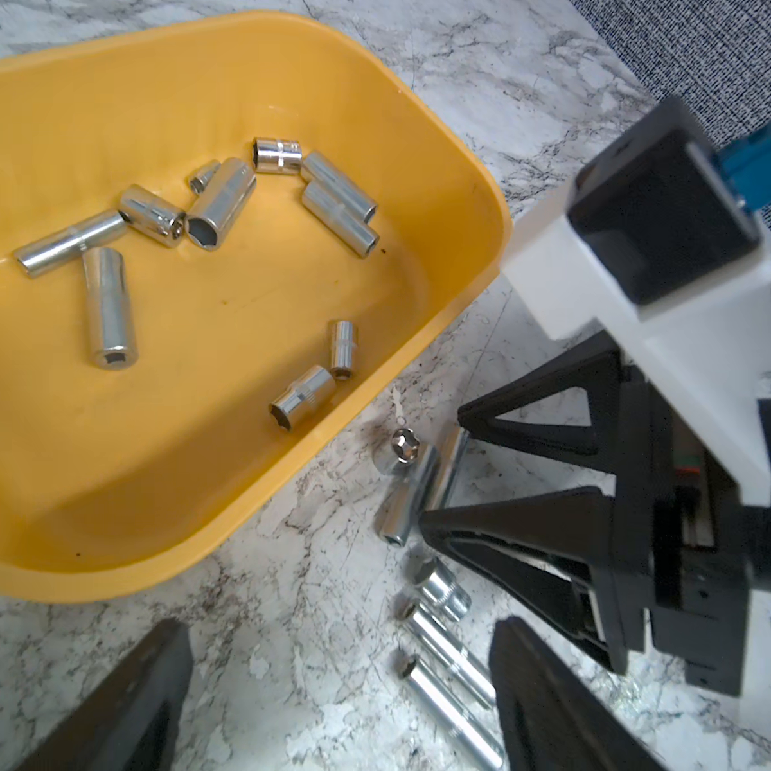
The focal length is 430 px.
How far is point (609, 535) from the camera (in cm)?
12.0
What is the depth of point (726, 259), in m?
0.086
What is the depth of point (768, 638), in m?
0.231
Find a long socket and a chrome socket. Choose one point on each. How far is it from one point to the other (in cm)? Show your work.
Long socket: at (463, 726), depth: about 15.8 cm
Chrome socket: at (95, 231), depth: about 18.5 cm
Difference in the image plane: about 23.3 cm
Depth difference = 18.5 - 15.8 = 2.7 cm
Straight-line distance = sqrt(difference in the image plane^2 + depth difference^2) = sqrt(23.3^2 + 2.7^2) = 23.5 cm
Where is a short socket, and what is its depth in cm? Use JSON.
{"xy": [150, 212], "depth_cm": 19.2}
